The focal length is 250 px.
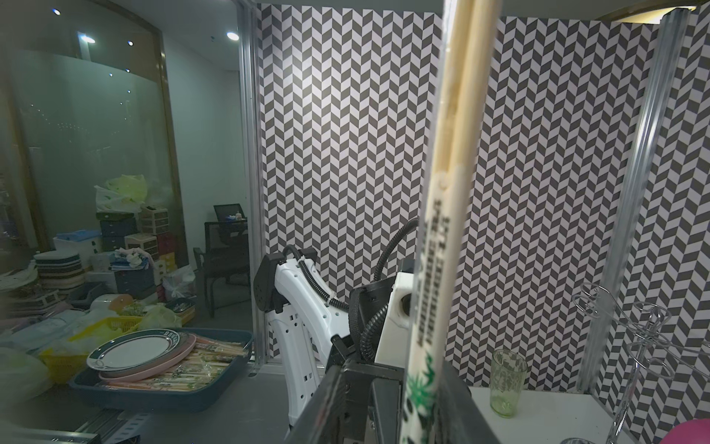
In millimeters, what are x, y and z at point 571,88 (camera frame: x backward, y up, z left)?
(-581, 314, -467)

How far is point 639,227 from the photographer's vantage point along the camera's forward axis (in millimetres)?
611

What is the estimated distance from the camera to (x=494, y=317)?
2.289ft

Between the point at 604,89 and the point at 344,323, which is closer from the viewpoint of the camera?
the point at 344,323

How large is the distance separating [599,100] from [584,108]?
0.035m

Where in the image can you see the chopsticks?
(460, 95)

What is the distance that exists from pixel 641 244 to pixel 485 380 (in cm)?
51.8

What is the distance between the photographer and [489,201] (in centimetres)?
63.9

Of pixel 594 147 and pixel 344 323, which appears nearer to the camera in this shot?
pixel 344 323

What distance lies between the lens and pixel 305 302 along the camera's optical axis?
35.7 cm

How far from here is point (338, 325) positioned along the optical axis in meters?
0.325

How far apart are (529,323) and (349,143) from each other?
0.672m

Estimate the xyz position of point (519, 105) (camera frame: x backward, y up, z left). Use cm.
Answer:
(-59.5, 28.2, -35.3)

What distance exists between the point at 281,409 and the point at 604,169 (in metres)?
0.979

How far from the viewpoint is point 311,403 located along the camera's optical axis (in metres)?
0.074

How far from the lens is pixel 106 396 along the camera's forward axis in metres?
0.576

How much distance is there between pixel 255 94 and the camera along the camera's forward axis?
1.987 feet
